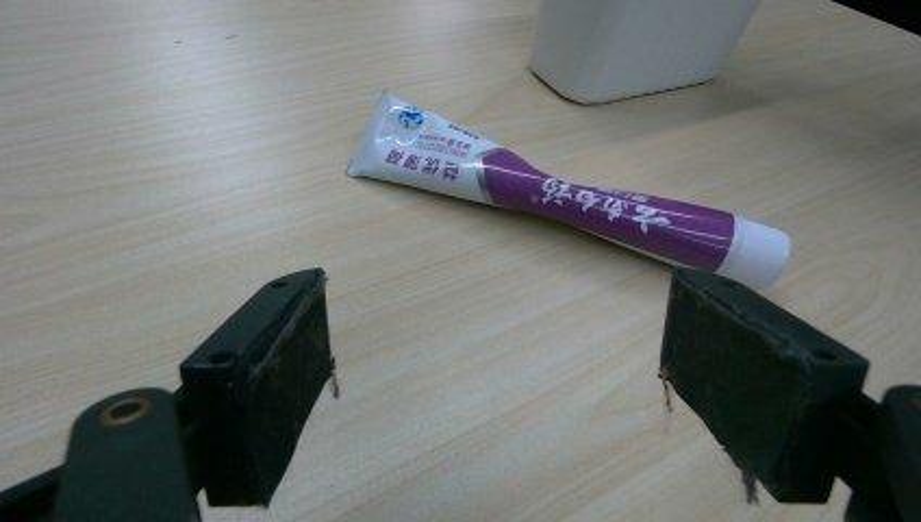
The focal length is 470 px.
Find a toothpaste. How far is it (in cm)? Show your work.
Pixel: (565, 201)
Edge pixels: (366, 134), (789, 252)
Size in pixels = √((789 - 366)² + (252 - 134)²) = 439 px
Real size ≈ 19.0 cm
Distance = focal length · real size / size in pixels = 470 · 19.0 / 439 = 20.3 cm
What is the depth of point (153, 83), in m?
0.283
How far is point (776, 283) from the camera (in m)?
0.213
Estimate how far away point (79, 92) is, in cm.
27.0
